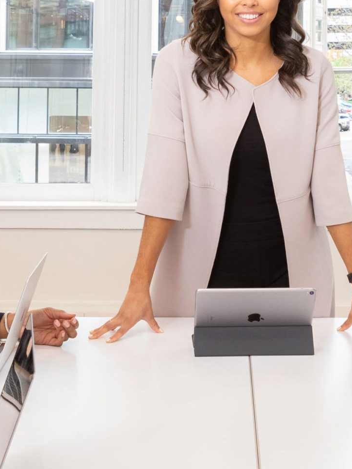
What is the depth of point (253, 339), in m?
1.37
